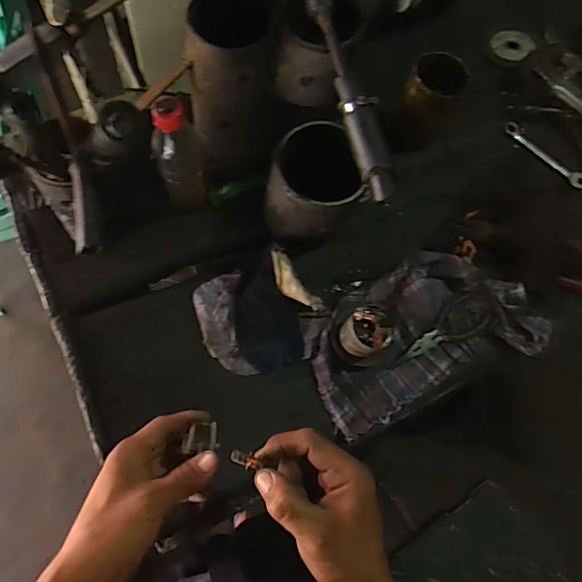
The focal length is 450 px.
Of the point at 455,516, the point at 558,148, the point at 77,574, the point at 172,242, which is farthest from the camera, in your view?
the point at 455,516

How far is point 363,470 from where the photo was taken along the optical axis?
14.03 inches

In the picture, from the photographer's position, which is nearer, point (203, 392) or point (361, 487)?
point (361, 487)

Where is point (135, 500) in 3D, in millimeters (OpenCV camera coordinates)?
(-119, 159, 340)

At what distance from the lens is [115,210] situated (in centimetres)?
58.5

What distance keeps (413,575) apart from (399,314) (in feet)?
1.701

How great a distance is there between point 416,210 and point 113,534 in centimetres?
55.0

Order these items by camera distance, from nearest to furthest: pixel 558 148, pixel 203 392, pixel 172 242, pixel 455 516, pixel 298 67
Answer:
pixel 298 67, pixel 203 392, pixel 172 242, pixel 558 148, pixel 455 516

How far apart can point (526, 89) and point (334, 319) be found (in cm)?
49.5

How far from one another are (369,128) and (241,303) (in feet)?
0.883

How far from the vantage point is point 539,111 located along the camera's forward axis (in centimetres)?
73.2

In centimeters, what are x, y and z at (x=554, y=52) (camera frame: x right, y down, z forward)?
(41.7, -38.3, 75.3)

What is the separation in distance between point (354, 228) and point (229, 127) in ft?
0.757

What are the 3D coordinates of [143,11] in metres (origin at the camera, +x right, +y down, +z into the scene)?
(-0.241, -0.459, 0.704)

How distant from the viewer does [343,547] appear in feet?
1.068

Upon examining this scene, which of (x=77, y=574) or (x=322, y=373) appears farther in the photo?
(x=322, y=373)

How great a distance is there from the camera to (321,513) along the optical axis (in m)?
0.327

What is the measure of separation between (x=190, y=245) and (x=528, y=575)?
819 millimetres

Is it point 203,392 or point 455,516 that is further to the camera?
point 455,516

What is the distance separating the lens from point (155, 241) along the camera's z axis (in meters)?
0.605

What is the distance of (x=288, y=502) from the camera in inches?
12.70

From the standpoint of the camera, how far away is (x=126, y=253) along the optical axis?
0.583 meters

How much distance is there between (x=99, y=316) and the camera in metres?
0.559
